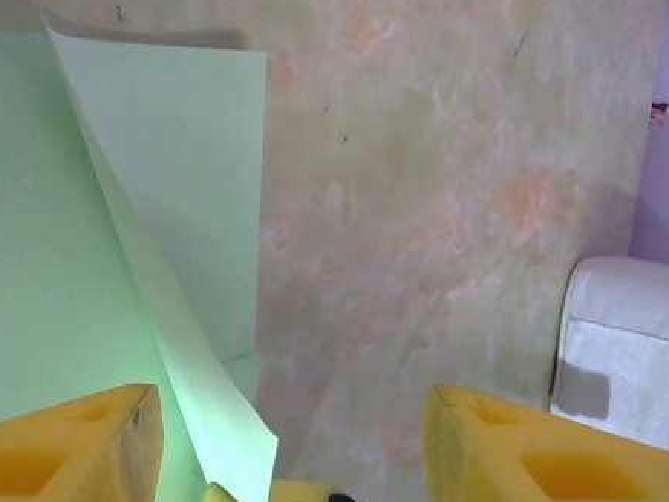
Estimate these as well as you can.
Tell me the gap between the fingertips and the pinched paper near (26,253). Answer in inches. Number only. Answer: 3.3
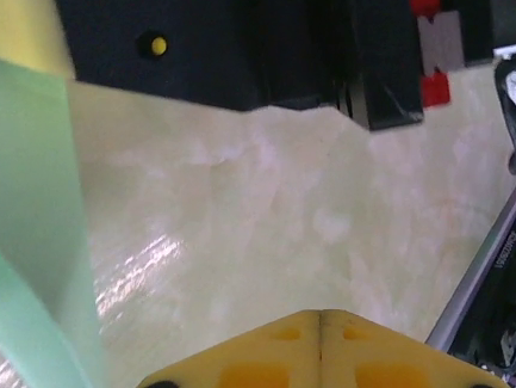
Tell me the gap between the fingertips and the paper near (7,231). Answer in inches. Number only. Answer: 3.1
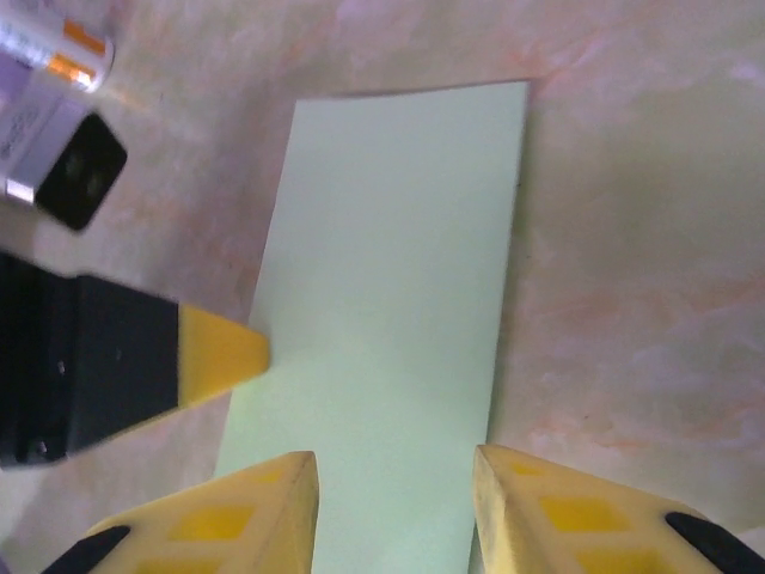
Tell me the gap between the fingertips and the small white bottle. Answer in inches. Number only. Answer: 17.5
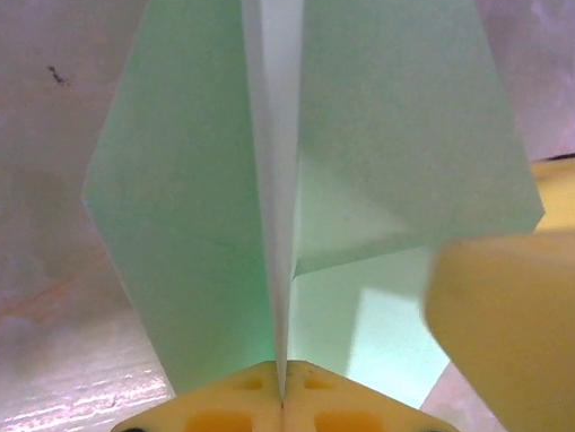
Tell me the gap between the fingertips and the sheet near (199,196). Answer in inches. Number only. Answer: 1.8
